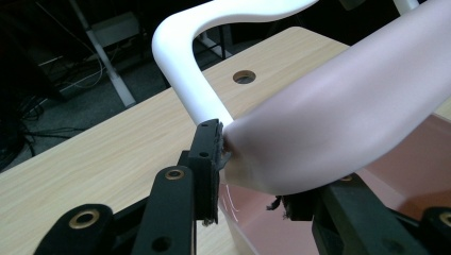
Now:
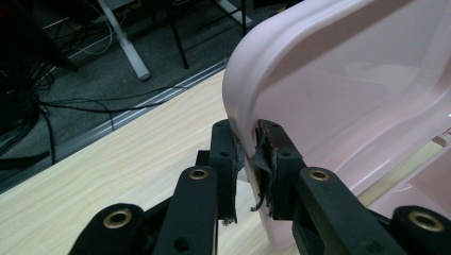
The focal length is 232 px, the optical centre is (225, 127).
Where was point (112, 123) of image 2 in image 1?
hidden
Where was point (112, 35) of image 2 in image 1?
[102, 70]
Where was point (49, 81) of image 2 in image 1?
[38, 112]
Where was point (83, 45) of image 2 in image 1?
[74, 80]
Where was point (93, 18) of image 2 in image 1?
[85, 56]
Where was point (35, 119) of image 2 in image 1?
[19, 149]
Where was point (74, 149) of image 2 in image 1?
hidden
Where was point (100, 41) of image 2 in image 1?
[91, 76]
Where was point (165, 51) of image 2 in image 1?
[151, 83]
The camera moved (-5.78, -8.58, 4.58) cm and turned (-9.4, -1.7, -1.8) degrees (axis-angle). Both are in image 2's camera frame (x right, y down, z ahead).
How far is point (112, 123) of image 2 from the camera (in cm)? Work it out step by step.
Same point in image 1: hidden, so can't triangulate
Depth by eye ≈ 121.1 cm
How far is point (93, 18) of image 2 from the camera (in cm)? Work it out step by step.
Same point in image 1: (85, 56)
Lens distortion: small
With the camera's turn undone = (85, 56) rotated by (9.4, 1.7, 1.8) degrees = (88, 9)
Disparity in y = 9 - 18 = -9 px, too small to triangulate
Depth by eye ≈ 159.6 cm
